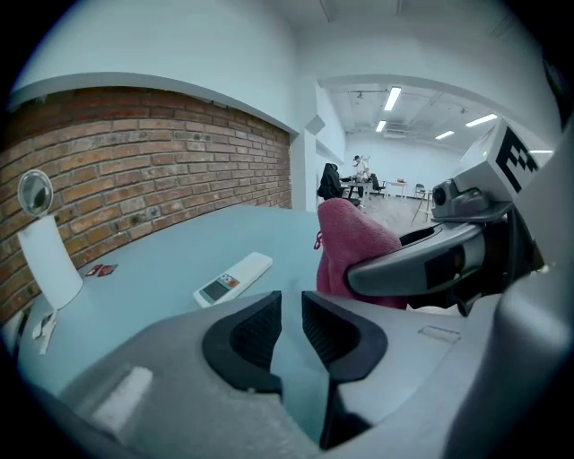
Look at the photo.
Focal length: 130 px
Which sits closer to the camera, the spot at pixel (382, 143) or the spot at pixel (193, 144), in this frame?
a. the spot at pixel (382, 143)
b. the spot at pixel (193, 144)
b
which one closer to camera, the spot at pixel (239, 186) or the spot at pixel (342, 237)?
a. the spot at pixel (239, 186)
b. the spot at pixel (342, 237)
b
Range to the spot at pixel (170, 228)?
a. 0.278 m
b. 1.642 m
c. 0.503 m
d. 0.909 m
c
